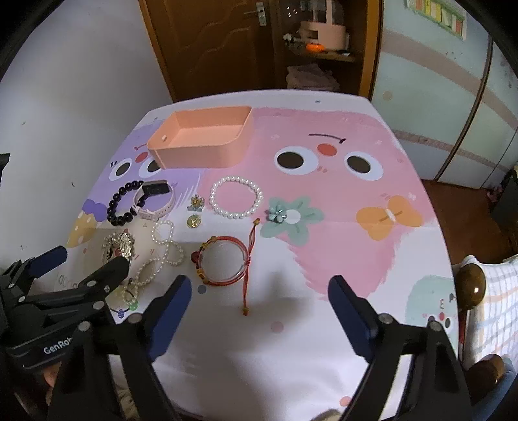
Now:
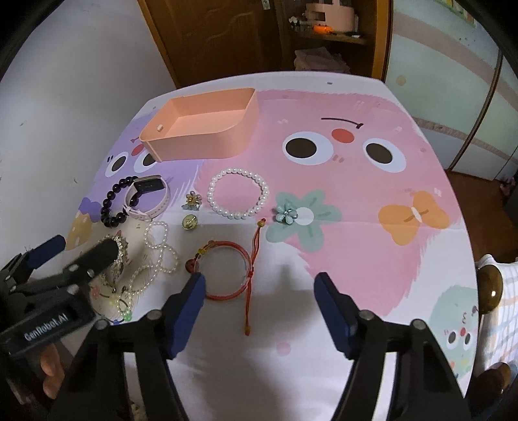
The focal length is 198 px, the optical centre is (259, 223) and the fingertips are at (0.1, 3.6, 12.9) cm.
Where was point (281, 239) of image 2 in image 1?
[273, 235]
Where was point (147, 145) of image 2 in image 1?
[153, 153]
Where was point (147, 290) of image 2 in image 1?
[154, 280]
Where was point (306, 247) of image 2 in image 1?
[294, 242]
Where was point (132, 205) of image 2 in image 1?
[140, 206]
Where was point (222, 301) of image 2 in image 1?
[223, 286]
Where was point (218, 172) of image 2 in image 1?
[218, 179]
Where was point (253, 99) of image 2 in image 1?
[249, 116]
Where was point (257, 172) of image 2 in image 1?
[252, 179]
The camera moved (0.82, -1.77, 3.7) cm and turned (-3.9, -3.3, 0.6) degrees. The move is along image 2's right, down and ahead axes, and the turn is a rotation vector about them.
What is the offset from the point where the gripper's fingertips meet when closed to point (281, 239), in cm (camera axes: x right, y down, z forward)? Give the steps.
In image 1: (273, 235)
Lens distortion: small
Corrected for the turn = (273, 235) rotated by (3.9, 3.3, -0.6) degrees = (285, 221)
Parallax in y = 221 - 239 = -18 px
Pixels from centre = 221 - 223 = -2 px
Depth = (focal length * move down - pixels from centre * move ahead) / parallax = (198 * (-1.77) - (-2) * 3.7) / (-18) = (-350.46 - (-7.4)) / (-18) = -343.06 / (-18) = 19.1 cm
Right of the camera = (x - centre x) * depth / focal length = (281 - 259) * 19.1 / 198 = 2.1 cm
Down from the camera = (y - centre y) * depth / focal length = (239 - 223) * 19.1 / 198 = 1.5 cm
Offset = (right, down, depth) - fingertips = (2.1, 1.5, 19.1) - (0.1, 3.6, 12.9) = (2.0, -2.1, 6.2) cm
Between the fingers? no
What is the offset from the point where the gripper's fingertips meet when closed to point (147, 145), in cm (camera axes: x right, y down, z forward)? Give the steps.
In image 1: (153, 153)
Lens distortion: too large to triangulate
Depth: about 25.0 cm
Right of the camera: about -17.1 cm
Down from the camera: about -11.8 cm
Offset = (right, down, depth) - fingertips = (-17.1, -11.8, 25.0) - (0.1, 3.6, 12.9) = (-17.2, -15.4, 12.1) cm
Between the fingers? no
